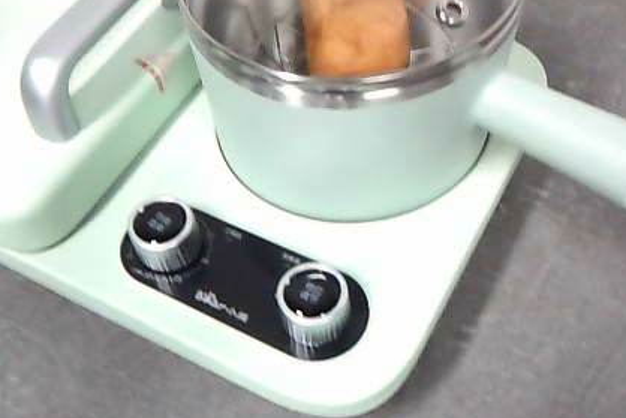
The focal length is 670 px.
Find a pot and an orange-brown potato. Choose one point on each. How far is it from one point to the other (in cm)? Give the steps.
Pot: pixel (367, 147), depth ≈ 29.7 cm
Orange-brown potato: pixel (354, 5), depth ≈ 30.4 cm
Difference across the image ≈ 6.5 cm
Depth difference = 30.4 − 29.7 = 0.7 cm
Straight-line distance = √(difference across the image² + depth difference²) = √(6.5² + 0.7²) = 6.5 cm
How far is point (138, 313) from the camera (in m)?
0.331
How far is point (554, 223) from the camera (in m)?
0.404
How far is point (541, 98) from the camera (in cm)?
29.3
